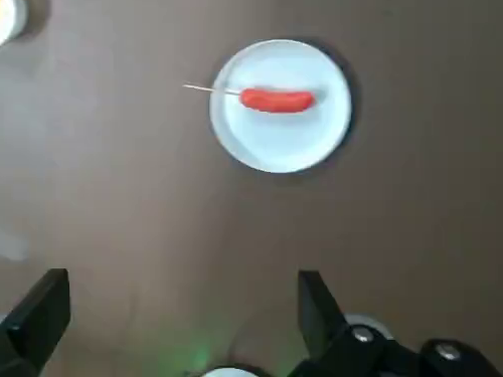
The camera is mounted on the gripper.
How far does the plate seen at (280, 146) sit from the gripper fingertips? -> 41.7 centimeters
